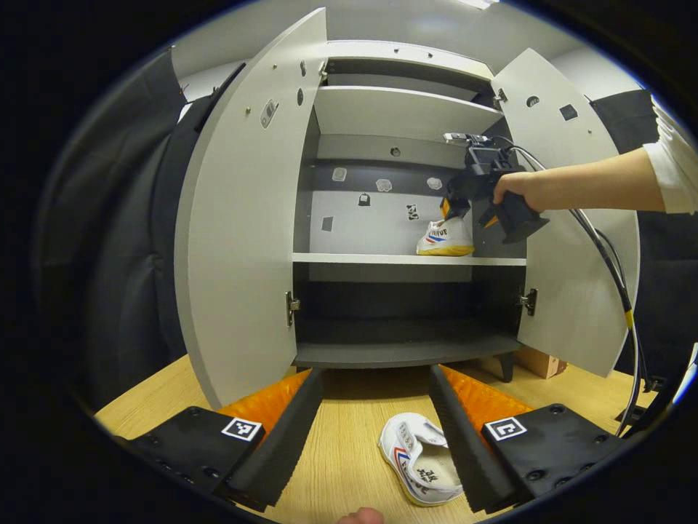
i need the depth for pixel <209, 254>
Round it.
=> 6 in
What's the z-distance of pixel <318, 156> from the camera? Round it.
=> 25 in
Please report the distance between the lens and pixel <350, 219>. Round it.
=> 25 in
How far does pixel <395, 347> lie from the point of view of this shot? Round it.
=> 16 in
